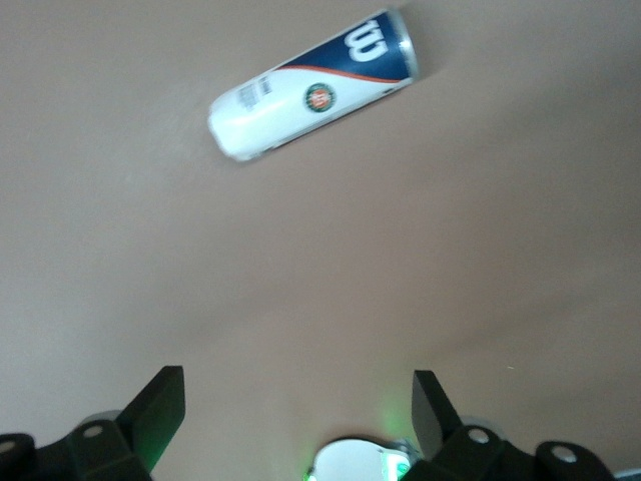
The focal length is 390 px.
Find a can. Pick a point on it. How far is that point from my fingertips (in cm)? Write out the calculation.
Where the fingertips would meet: at (299, 391), depth: about 16.4 cm
Can: at (364, 64), depth: about 36.0 cm
Ahead = object depth - fingertip depth = 36.0 - 16.4 = 19.6 cm
Right of the fingertips: about 4.8 cm
Down from the fingertips: about -23.0 cm
Straight-line distance = sqrt(ahead^2 + right^2 + down^2) = sqrt(19.6^2 + 4.8^2 + (-23.0)^2) = 30.6 cm
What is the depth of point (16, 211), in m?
0.540
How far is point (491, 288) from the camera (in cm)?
51.8
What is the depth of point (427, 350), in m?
0.566
